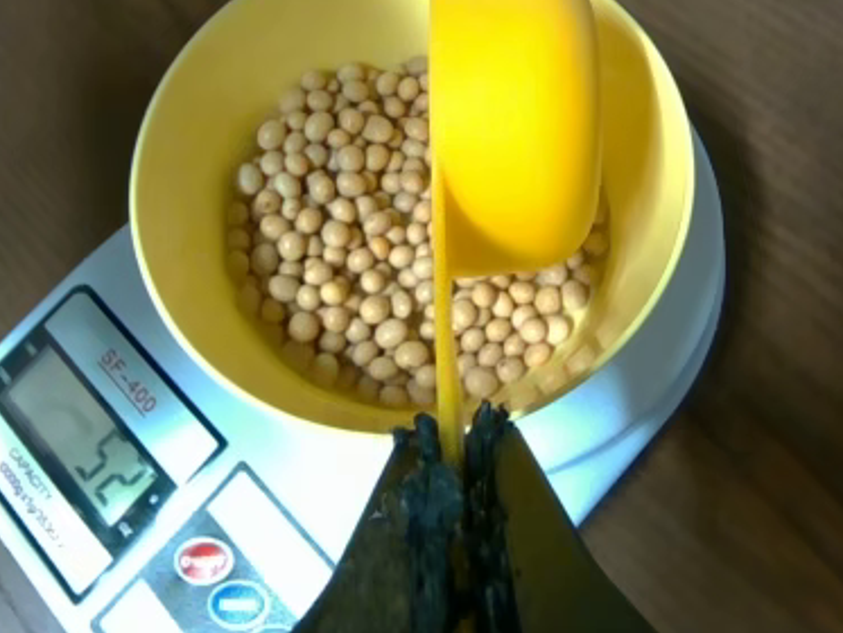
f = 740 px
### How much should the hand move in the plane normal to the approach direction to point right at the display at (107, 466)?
Move the gripper 90 mm left and 70 mm down.

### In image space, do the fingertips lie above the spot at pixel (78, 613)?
Yes.

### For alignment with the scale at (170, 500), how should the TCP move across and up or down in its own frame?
To center the scale at (170, 500) on the tool axis, the gripper moves 71 mm left and 74 mm down.

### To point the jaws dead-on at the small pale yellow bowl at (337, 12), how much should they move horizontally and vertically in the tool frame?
Shift 26 mm left and 43 mm up.

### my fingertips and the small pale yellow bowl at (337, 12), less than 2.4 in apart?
No

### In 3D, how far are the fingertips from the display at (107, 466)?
That's about 139 mm.

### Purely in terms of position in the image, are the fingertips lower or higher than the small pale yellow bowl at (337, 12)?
The fingertips are lower in the image.

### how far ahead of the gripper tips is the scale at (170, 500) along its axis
Roughly 72 mm ahead of the tips.

